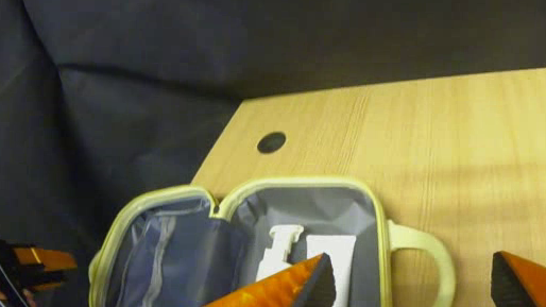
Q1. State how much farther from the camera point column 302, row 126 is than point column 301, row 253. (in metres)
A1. 0.182 m

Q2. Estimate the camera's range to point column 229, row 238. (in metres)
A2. 0.404 m

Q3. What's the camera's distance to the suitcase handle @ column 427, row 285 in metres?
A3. 0.295 m

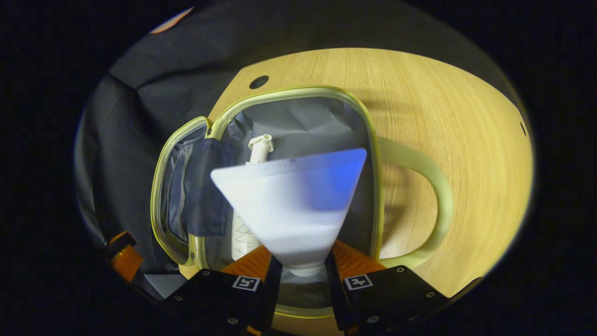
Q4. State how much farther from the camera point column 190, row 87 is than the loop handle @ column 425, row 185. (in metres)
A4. 0.223 m

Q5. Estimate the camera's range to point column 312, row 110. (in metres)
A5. 0.177 m

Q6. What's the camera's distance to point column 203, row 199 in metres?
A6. 0.163 m

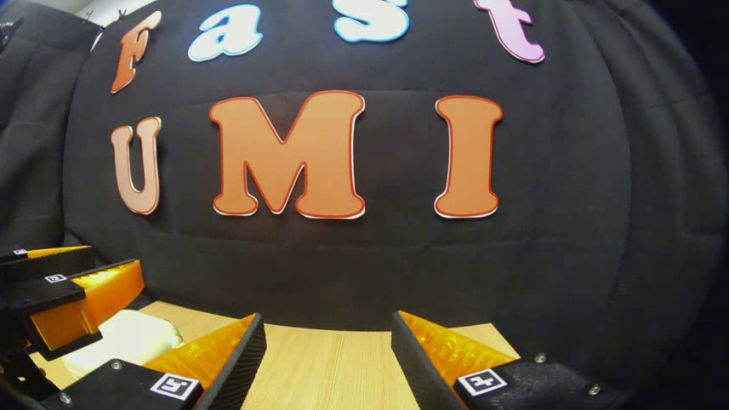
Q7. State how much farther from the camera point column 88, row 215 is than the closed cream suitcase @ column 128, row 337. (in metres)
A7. 0.288 m

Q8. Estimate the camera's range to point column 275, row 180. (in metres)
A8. 0.567 m

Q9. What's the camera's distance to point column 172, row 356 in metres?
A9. 0.077 m

